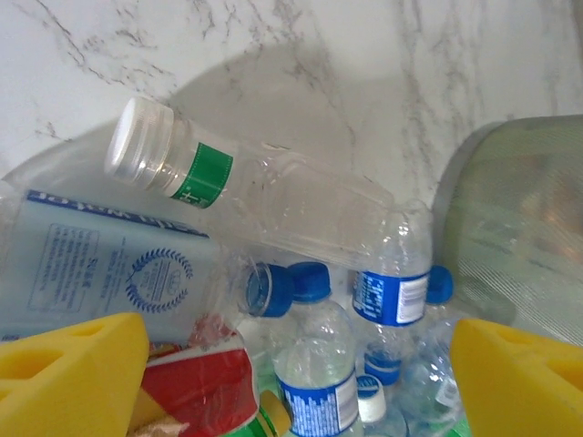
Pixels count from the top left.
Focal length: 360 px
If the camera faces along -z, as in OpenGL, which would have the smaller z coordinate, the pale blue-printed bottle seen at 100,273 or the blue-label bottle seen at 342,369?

the blue-label bottle

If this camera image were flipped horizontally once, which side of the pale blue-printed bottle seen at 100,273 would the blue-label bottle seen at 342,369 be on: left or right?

left

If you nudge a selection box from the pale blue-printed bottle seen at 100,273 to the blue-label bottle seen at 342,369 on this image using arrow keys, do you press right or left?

right

